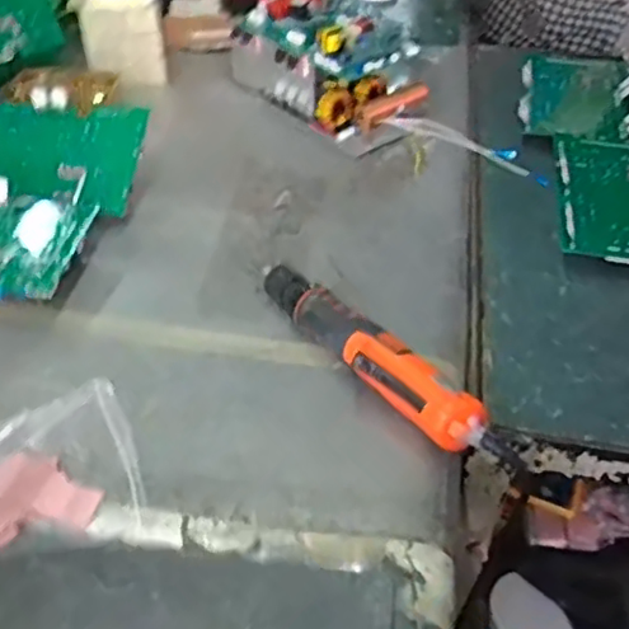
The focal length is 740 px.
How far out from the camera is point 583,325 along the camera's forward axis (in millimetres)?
683

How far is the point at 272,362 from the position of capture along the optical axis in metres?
0.623

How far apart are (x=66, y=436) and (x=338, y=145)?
0.536 m

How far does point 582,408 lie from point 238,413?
0.902 feet

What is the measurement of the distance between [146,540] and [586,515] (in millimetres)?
603

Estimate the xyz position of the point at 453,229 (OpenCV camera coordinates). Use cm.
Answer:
(15.3, -9.6, 81.6)

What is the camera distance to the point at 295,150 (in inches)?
35.94

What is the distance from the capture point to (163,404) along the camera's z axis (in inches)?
22.95

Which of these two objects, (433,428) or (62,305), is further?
(62,305)

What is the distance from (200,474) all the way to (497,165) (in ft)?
1.924

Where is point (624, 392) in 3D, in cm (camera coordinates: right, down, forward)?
(25.5, 6.2, 62.3)

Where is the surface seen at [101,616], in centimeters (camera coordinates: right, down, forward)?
(-13.0, 18.3, 45.9)

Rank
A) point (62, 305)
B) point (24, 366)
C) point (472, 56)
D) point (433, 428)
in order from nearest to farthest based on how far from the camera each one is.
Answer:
point (433, 428), point (24, 366), point (62, 305), point (472, 56)

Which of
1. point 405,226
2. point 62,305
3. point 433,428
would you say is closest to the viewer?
point 433,428

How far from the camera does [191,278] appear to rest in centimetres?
71.5

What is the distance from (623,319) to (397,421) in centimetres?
26.2

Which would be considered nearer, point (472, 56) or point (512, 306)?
point (512, 306)

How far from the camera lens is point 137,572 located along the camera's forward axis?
1.575 feet

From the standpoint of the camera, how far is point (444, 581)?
483 millimetres

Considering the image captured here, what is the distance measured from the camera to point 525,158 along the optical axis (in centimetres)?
92.1

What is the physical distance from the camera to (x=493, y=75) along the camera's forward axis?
1.140m

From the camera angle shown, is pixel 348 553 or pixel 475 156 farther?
pixel 475 156

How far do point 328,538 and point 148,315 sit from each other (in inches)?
11.02
